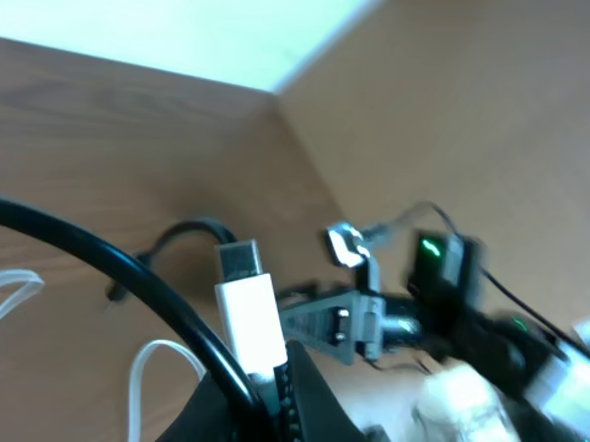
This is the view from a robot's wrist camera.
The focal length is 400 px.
Question: So how far is the surface at (221, 63) from the surface at (390, 171)? Tell me briefly.
Answer: Approximately 45.5 centimeters.

Question: Depth reading at the surface at (310, 96)? Tell me briefly.
Answer: 103.1 centimeters or so.

Question: For this image, determine the depth of the surface at (518, 227). Tell me briefly.
Answer: I'd say 86.0 centimeters.

Question: From where this photo was taken, how far away is the surface at (221, 63)? Tell me briefly.
Answer: Somewhere near 83.4 centimeters.

